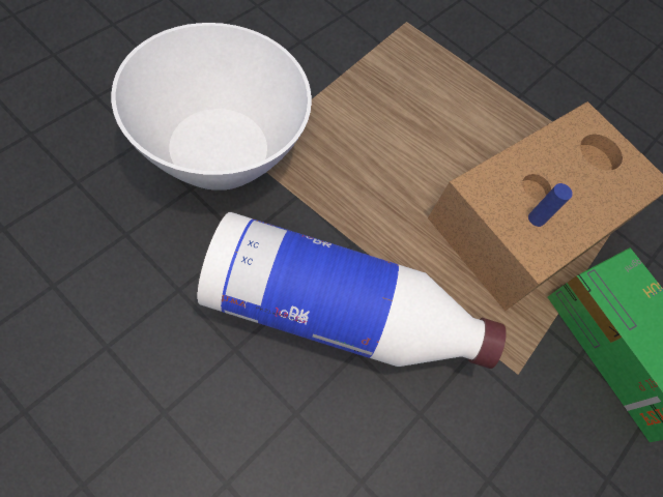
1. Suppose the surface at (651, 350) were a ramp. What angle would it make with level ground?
about 0°
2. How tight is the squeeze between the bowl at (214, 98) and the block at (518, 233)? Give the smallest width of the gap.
about 0.106 m
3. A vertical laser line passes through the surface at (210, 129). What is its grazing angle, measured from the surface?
about 90°
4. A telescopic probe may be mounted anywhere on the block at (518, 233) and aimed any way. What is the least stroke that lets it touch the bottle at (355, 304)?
about 0.030 m
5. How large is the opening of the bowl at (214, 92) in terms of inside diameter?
about 0.128 m
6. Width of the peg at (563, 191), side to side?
about 0.012 m
